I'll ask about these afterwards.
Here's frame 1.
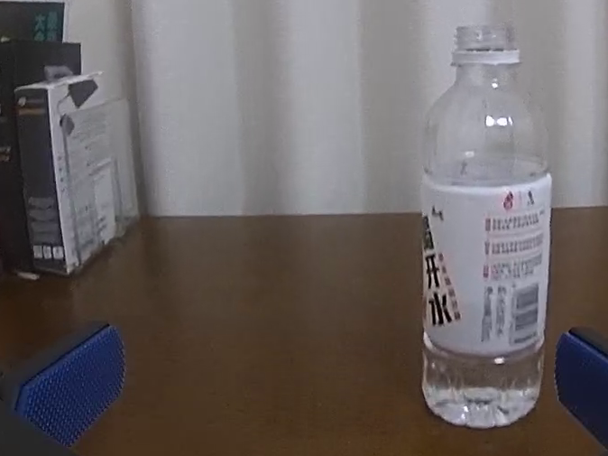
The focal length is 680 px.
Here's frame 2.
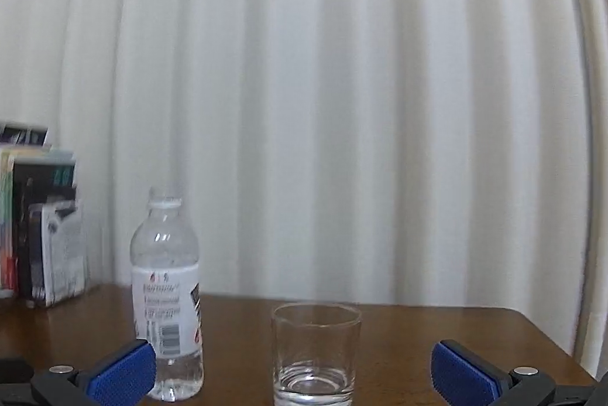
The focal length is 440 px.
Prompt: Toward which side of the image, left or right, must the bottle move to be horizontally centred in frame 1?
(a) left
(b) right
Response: (a) left

